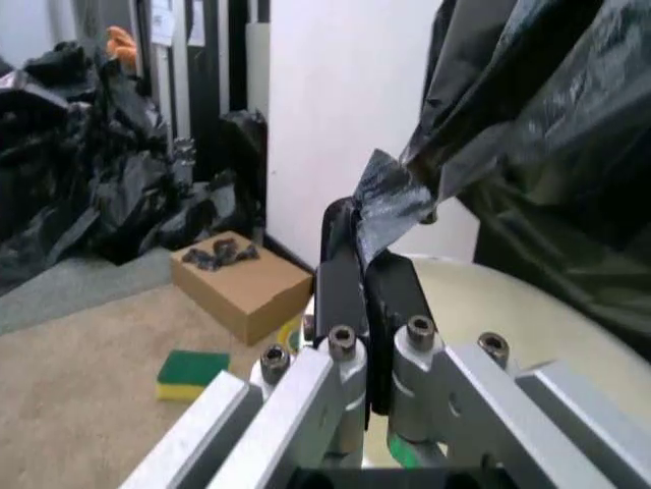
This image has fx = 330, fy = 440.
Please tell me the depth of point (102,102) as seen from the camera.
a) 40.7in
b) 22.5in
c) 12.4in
a
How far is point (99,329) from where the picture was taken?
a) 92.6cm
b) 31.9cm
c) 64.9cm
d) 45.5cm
c
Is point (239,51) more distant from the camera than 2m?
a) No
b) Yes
a
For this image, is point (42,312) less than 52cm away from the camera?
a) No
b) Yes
a
